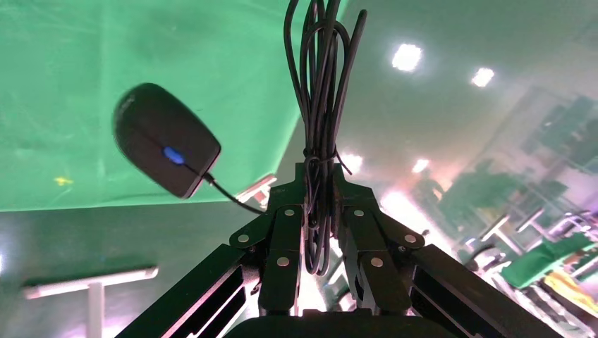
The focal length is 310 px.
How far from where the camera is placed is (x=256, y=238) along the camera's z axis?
0.102m

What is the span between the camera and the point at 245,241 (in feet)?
0.328
